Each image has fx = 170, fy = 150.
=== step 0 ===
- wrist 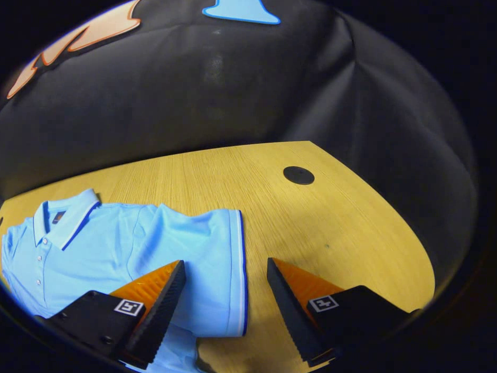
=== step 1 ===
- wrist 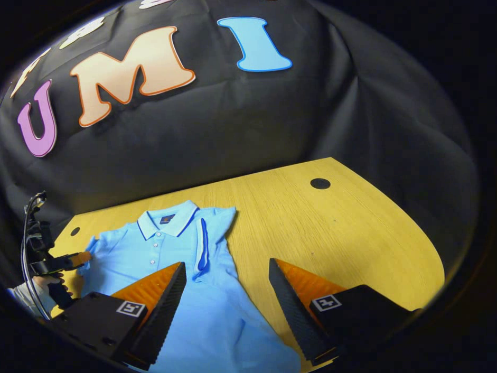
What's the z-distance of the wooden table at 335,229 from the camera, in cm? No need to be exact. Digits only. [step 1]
29
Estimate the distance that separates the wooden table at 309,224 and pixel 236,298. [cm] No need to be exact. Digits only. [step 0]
13
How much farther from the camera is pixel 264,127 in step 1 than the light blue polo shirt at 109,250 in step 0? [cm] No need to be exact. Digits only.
34
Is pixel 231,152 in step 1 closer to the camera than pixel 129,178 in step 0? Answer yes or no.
No.
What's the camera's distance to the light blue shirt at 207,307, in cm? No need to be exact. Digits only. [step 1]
18
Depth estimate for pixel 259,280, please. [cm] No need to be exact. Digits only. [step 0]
13
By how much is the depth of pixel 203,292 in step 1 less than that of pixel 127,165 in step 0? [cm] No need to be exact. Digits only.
5
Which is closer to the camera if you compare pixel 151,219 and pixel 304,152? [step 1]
pixel 151,219
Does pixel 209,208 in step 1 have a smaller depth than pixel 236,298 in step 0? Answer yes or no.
No.
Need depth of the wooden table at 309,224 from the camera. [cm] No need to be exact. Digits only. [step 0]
19
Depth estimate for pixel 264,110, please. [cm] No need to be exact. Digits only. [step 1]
43
